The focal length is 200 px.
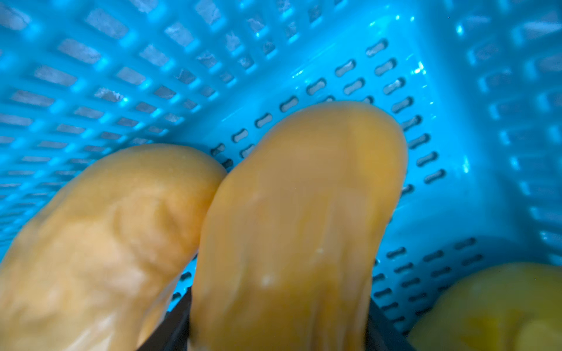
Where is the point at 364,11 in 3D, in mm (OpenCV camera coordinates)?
(38, -63, 82)

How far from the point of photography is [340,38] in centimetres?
8.8

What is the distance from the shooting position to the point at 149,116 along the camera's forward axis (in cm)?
8.4

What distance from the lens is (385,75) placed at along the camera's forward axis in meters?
0.09

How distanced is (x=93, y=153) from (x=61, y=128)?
0.74 inches

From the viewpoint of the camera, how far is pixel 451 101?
3.40 inches

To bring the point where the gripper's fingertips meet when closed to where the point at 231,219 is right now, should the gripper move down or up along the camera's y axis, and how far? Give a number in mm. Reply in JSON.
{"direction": "up", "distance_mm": 36}

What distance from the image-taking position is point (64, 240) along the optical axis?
2.79 inches

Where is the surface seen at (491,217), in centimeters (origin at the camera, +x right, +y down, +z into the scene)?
(10.2, 2.0, 9.3)

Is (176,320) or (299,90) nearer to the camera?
(176,320)

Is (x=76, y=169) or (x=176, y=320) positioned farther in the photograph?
(x=76, y=169)

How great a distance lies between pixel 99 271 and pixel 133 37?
0.08 metres

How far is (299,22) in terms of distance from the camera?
7.6 cm

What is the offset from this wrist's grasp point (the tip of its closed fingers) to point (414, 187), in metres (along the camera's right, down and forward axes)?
(0.068, -0.044, 0.001)

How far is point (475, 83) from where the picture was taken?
0.08m

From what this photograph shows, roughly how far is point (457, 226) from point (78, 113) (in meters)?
0.17

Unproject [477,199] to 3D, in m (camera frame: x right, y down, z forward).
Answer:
(0.095, 0.013, 0.093)

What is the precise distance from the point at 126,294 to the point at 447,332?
13.0 centimetres

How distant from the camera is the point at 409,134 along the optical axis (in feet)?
0.30

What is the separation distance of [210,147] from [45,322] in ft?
0.28

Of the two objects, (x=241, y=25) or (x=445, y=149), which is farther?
(x=445, y=149)

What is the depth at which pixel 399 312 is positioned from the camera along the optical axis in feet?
0.36

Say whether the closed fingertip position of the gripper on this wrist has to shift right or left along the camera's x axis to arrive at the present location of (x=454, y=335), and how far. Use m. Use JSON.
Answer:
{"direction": "right", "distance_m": 0.071}

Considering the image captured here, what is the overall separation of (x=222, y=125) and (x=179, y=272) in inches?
2.69

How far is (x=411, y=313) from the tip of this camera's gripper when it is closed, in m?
0.08
